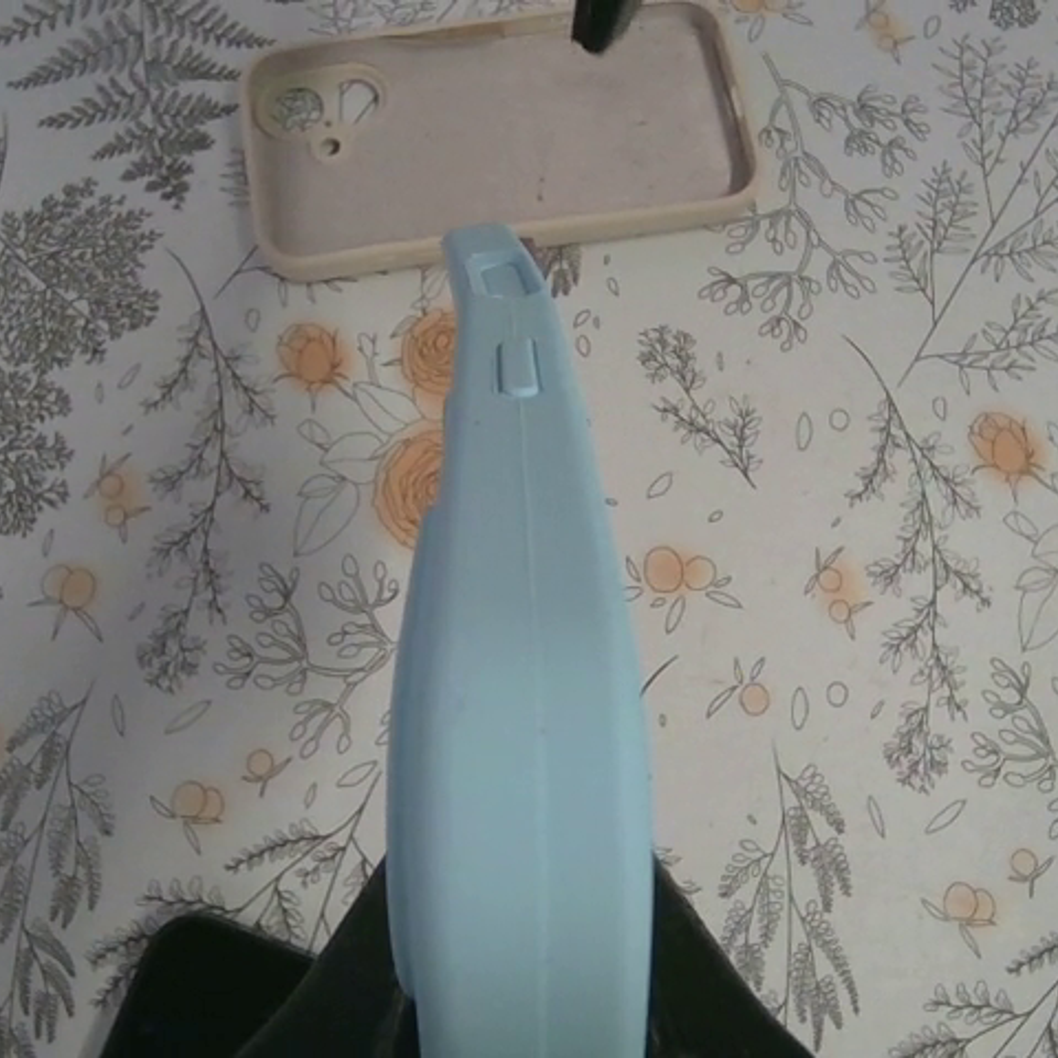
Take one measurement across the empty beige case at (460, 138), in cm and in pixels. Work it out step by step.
Actual size: about 15.5 cm
Edge pixels: (246, 168), (742, 99)
Apparent size = sqrt((742 - 246)^2 + (168 - 99)^2) = 501 px
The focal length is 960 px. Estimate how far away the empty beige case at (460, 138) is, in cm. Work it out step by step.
Distance = focal length * actual size / apparent size = 960 * 15.5 / 501 = 29.7 cm
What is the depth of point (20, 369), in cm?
27.6
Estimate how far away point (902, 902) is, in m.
0.25
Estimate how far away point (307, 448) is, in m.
0.27
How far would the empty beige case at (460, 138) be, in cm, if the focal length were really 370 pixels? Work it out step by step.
Distance = focal length * actual size / apparent size = 370 * 15.5 / 501 = 11.4 cm
